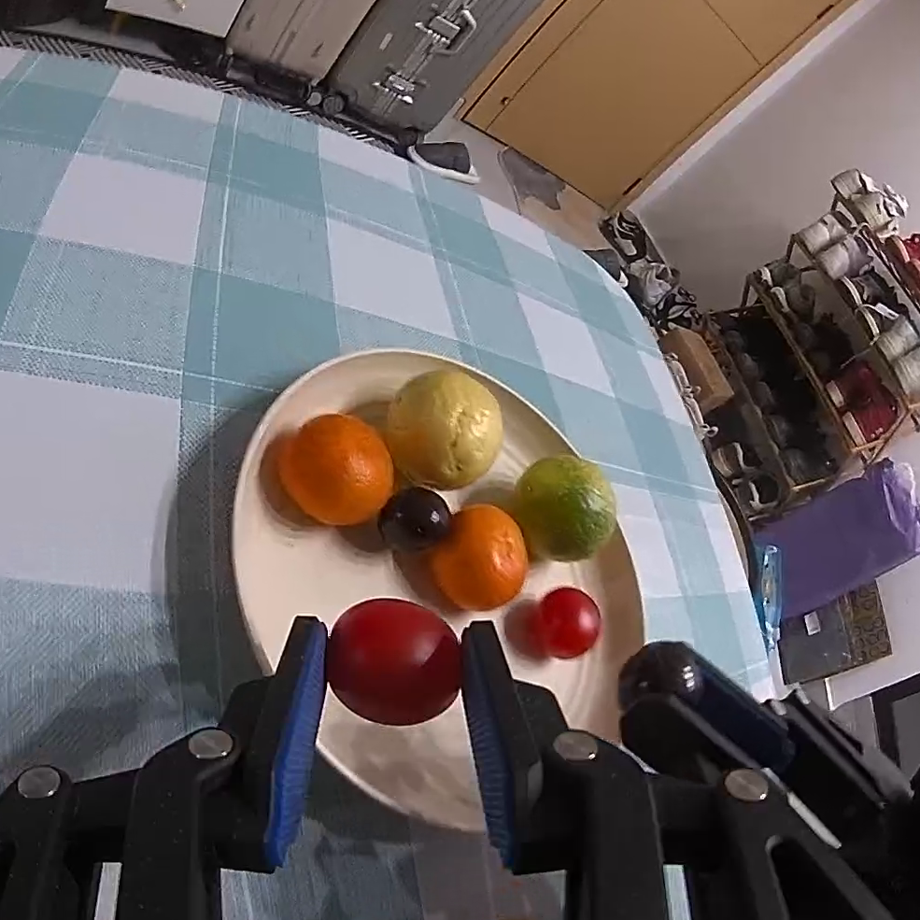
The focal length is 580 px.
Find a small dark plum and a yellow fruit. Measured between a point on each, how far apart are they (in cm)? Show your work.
Small dark plum: at (415, 518), depth ~ 21.8 cm
Yellow fruit: at (445, 430), depth ~ 22.3 cm
Offset in the image plane ~ 3.6 cm
Depth offset = 22.3 - 21.8 = 0.5 cm
Distance = sqrt(offset in the image plane**2 + depth offset**2) = sqrt(3.6**2 + 0.5**2) = 3.6 cm
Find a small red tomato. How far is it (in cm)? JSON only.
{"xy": [566, 621], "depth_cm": 24.2}
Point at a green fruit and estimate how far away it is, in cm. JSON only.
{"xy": [564, 509], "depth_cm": 25.0}
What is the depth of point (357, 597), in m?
0.219
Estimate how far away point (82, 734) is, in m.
0.146
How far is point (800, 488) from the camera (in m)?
1.511
